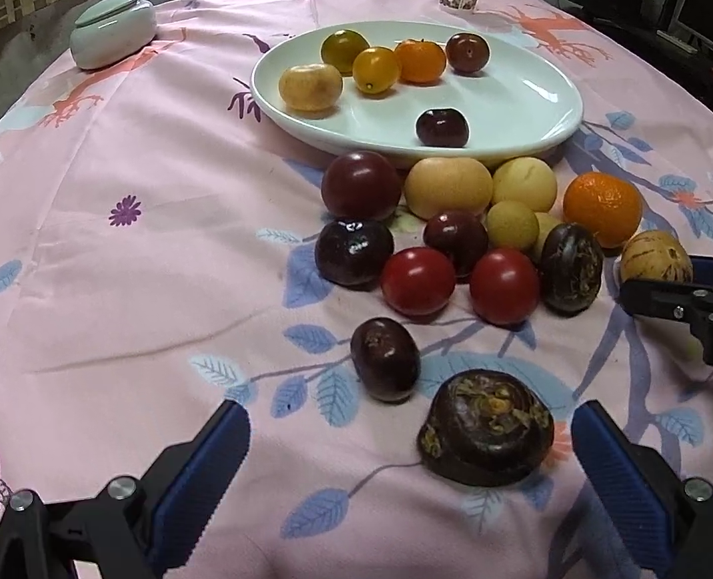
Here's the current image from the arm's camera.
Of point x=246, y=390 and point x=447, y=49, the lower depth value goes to point x=246, y=390.
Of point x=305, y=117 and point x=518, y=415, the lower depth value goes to point x=518, y=415.
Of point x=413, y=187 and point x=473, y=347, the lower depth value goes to point x=473, y=347.
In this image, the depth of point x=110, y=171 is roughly 26 cm.
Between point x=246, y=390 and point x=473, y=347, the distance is 10 cm.
